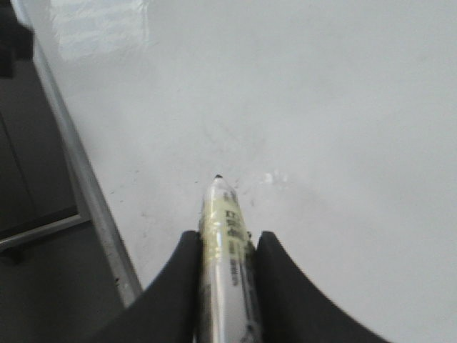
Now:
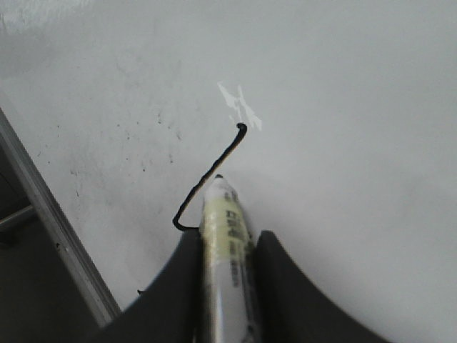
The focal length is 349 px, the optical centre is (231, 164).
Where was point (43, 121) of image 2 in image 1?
[123, 163]
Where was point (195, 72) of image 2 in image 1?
[277, 151]
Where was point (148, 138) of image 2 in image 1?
hidden
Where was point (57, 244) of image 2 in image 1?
[116, 279]
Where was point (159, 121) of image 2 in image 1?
[236, 186]
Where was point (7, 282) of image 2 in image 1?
[6, 300]
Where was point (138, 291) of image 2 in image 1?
hidden
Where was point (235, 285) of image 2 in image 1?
moved
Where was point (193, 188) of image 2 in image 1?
hidden
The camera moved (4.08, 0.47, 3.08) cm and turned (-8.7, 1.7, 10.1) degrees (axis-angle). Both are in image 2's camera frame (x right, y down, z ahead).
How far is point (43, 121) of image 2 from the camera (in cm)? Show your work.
Match in image 1: (123, 163)
Lens distortion: small
With the camera's turn undone = (123, 163) rotated by (8.7, -1.7, -10.1) degrees = (107, 130)
Parallax in x = 107 - 43 = 64 px
Pixels from centre = 107 - 231 = -124 px
Depth = (focal length × move right - pixels from centre × move ahead) / parallax = (349 × 4.08 - (-124) × 3.08) / 64 = (1423.92 - (-381.92)) / 64 = 1805.84 / 64 = 28.2 cm
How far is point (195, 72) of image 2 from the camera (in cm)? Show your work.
Match in image 1: (277, 151)
Lens distortion: small
With the camera's turn undone = (277, 151) rotated by (8.7, -1.7, -10.1) degrees = (260, 90)
Parallax in x = 260 - 195 = 65 px
Pixels from centre = 260 - 231 = 29 px
Depth = (focal length × move right - pixels from centre × move ahead) / parallax = (349 × 4.08 - 29 × 3.08) / 65 = (1423.92 - 89.32) / 65 = 1334.6 / 65 = 20.5 cm
